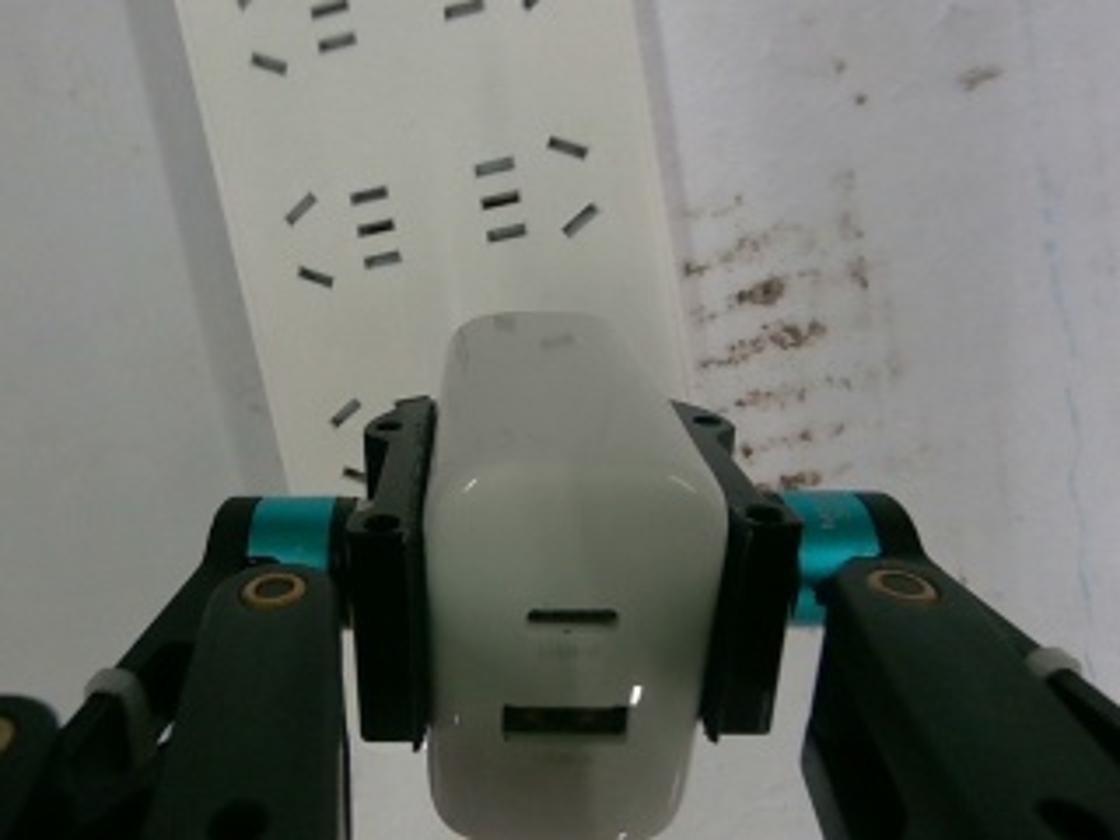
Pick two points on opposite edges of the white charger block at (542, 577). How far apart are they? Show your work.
Physical span: about 2.9 cm
Endpoints: (428, 577), (719, 577)
Span in the image = 719 - 428 = 291 px
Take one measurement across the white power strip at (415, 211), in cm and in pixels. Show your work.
Physical span: about 8.5 cm
Endpoints: (234, 253), (657, 156)
Span in the image = sqrt((657 - 234)^2 + (253 - 156)^2) = 434 px
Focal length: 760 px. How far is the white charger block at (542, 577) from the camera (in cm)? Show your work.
Depth = focal length * physical span / span in the image = 760 * 2.9 / 291 = 7.6 cm
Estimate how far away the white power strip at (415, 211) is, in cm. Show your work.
Depth = focal length * physical span / span in the image = 760 * 8.5 / 434 = 14.9 cm
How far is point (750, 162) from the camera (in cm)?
16.6
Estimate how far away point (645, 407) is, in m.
0.086
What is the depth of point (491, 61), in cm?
14.2
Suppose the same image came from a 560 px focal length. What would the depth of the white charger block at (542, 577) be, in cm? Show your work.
Depth = focal length * physical span / span in the image = 560 * 2.9 / 291 = 5.6 cm
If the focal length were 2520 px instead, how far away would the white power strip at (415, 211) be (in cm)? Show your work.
Depth = focal length * physical span / span in the image = 2520 * 8.5 / 434 = 49.4 cm
